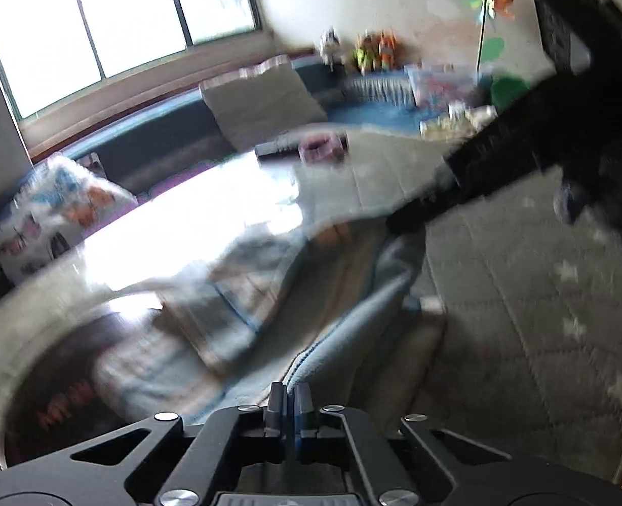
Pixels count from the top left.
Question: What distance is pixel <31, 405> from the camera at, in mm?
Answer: 270 mm.

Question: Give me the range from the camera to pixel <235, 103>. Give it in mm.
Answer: 1930 mm.

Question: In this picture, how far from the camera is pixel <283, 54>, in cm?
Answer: 259.1 cm.

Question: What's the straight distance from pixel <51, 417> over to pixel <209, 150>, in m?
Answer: 1.881 m.

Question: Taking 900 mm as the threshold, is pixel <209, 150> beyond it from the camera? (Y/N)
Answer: Y.

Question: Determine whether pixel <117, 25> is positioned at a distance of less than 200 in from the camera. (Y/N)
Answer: Y.

